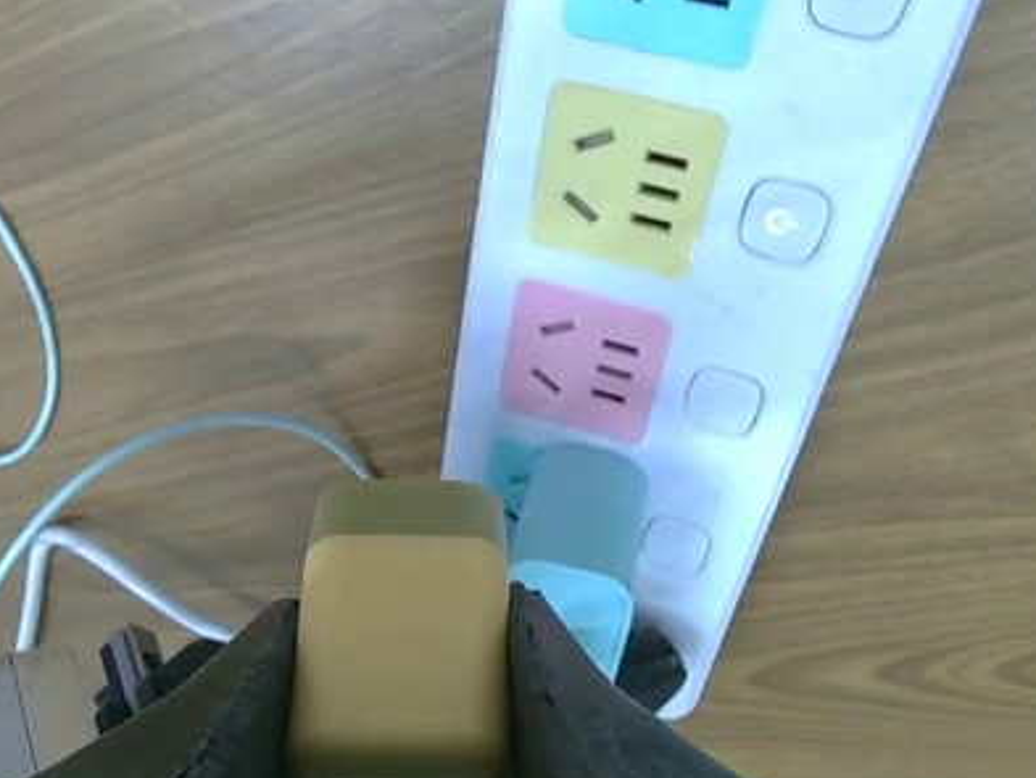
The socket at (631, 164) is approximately 3.3 centimeters in width.
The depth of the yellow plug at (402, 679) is 12.1 centimeters.
